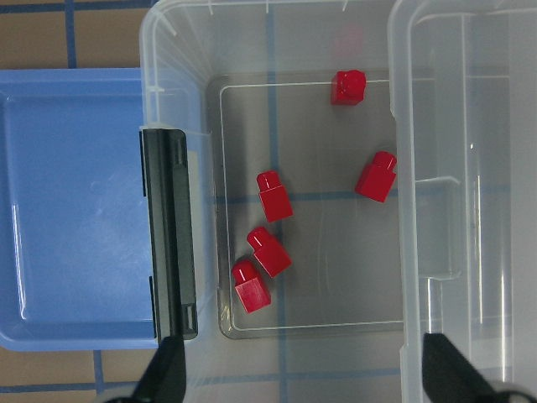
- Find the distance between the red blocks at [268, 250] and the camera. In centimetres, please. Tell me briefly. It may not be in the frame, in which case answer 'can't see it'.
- I'd estimate 45.7 cm.
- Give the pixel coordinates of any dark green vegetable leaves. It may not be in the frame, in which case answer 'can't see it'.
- can't see it
